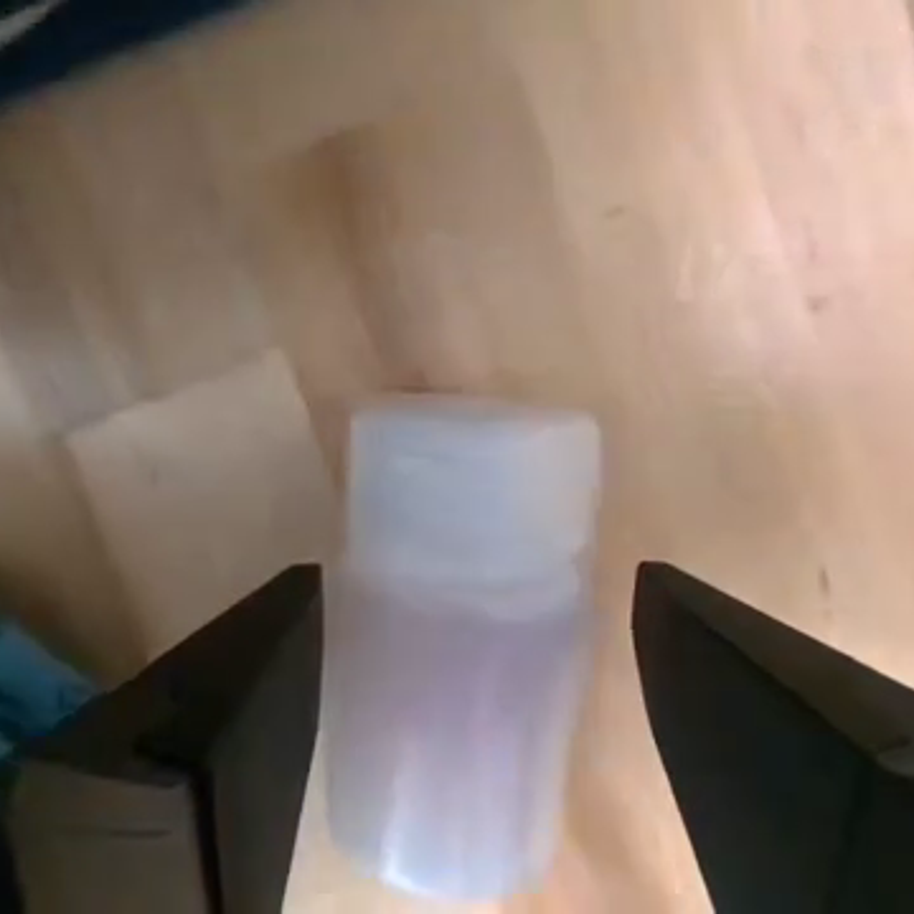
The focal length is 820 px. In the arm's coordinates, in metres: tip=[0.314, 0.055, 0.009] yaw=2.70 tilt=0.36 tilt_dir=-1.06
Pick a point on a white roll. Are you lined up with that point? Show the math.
White roll: at (463, 646)
Where the gripper would land: (481, 596)
Error right in the image ≈ -0.003 m
Error up in the image ≈ -0.008 m
Image right, in the arm's axes = (cos(yaw), sin(yaw)) = (cos(2.70), sin(2.70)) = (-0.904, 0.427)
Image up, in the arm's axes = (-sin(yaw), cos(yaw)) = (-0.427, -0.904)
Move = error right × image right + error up × image up = -0.003 × (-0.904, 0.427) + (-0.008) × (-0.427, -0.904) = (0.006, 0.006) m
Target = tip + move = (0.314, 0.055) + (0.006, 0.006) = (0.320, 0.061) m
Length of the move = √(0.006² + 0.006²) = 0.008 m
Lined up (within 0.02 m)? 0.008 < 0.02, so yes
